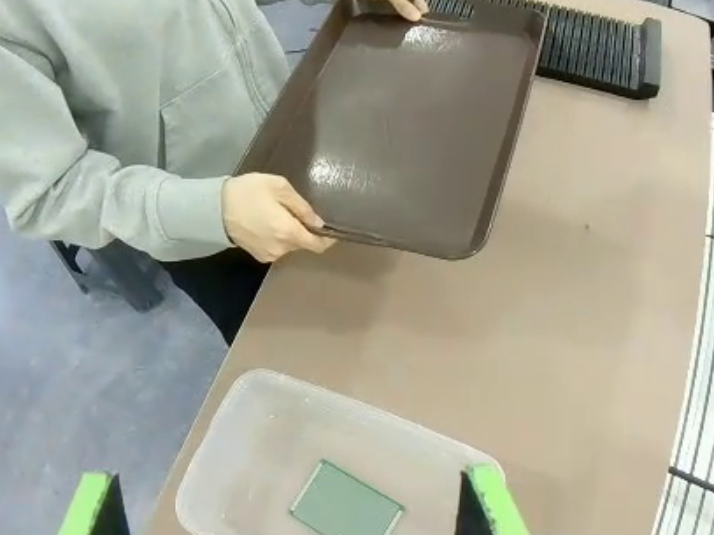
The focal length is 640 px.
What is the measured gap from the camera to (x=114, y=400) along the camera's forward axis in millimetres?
1764

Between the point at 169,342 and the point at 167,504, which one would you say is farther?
the point at 169,342

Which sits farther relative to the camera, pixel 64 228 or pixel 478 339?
pixel 478 339

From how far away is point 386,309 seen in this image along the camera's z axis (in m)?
0.849

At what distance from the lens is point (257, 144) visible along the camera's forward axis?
0.725 m

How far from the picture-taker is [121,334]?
1.870 m

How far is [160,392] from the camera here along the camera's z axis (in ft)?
5.800

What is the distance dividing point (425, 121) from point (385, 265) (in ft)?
0.770

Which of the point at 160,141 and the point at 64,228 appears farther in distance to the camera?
the point at 160,141

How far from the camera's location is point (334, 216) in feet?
2.245

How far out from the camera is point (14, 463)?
167.9cm

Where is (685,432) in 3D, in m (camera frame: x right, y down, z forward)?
(0.499, 0.241, 0.844)

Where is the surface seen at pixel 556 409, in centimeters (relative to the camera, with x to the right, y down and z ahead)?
(25.5, 17.6, 75.9)

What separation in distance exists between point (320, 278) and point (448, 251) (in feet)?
0.990

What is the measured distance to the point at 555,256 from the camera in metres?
0.860

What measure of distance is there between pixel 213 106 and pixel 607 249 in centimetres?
57.2

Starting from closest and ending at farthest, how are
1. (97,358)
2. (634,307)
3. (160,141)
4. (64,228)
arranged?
1. (64,228)
2. (160,141)
3. (634,307)
4. (97,358)

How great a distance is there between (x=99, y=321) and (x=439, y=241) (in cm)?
156.2

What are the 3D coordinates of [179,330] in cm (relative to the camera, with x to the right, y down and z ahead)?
(-53.4, 19.1, 185.5)

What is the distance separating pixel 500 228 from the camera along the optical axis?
89.0 centimetres

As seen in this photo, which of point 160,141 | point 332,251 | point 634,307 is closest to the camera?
point 160,141

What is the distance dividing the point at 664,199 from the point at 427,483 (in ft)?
1.808

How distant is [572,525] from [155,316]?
149.8cm
